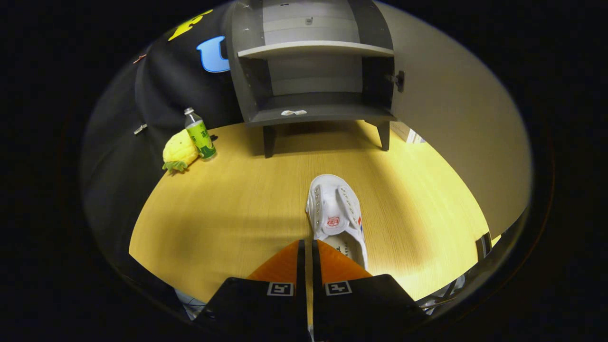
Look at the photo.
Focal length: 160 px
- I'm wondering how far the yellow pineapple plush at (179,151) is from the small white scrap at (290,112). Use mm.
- 365 millimeters
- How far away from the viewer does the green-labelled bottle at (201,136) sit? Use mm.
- 349 millimeters
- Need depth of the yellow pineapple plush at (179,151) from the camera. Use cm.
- 34.9 centimeters
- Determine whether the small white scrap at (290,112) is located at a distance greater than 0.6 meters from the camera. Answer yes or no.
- no
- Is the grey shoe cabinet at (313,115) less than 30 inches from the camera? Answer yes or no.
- yes
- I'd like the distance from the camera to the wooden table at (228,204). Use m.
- 0.287 meters
